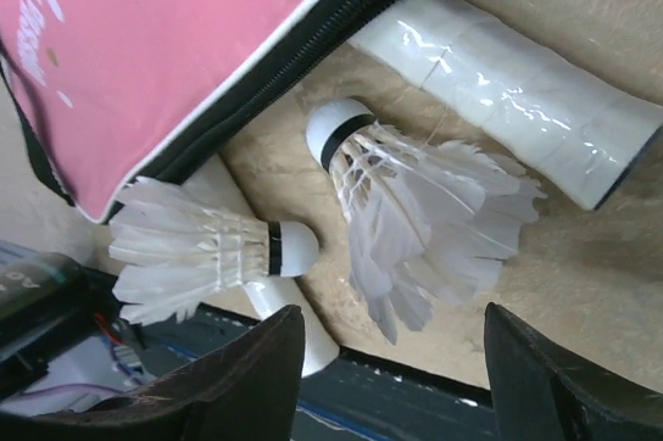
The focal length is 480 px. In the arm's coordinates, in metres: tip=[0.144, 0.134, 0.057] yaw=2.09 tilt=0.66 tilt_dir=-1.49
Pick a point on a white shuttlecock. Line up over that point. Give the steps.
White shuttlecock: pixel (188, 249)
Going straight down, the gripper lands at: (396, 309)
Gap right in the picture ≈ -0.100 m
Gap up in the picture ≈ -0.012 m, ignoring height (the point only appears above the landing spot because of the viewpoint)
Picture right, in the arm's axes = (cos(yaw), sin(yaw)) = (cos(2.09), sin(2.09)) = (-0.496, 0.868)
Picture up, in the arm's axes = (-sin(yaw), cos(yaw)) = (-0.868, -0.496)
Move = gap right * picture right + gap up * picture up = -0.100 * (-0.496, 0.868) + (-0.012) * (-0.868, -0.496) = (0.060, -0.081) m
Target = tip + move = (0.144, 0.134) + (0.060, -0.081) = (0.204, 0.053) m
Distance to move = sqrt(0.060^2 + (-0.081)^2) = 0.101 m
Already lined up (within 0.02 m)? 0.101 >= 0.02, so no
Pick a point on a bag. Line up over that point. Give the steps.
Bag: pixel (139, 60)
Going straight down, the gripper lands at: (396, 309)
Gap right in the picture ≈ -0.120 m
Gap up in the picture ≈ 0.058 m
Picture right, in the arm's axes = (cos(yaw), sin(yaw)) = (cos(2.09), sin(2.09)) = (-0.496, 0.868)
Picture up, in the arm's axes = (-sin(yaw), cos(yaw)) = (-0.868, -0.496)
Move = gap right * picture right + gap up * picture up = -0.120 * (-0.496, 0.868) + 0.058 * (-0.868, -0.496) = (0.009, -0.133) m
Target = tip + move = (0.144, 0.134) + (0.009, -0.133) = (0.153, 0.001) m
Distance to move = sqrt(0.009^2 + (-0.133)^2) = 0.133 m
Already lined up (within 0.02 m)? 0.133 >= 0.02, so no
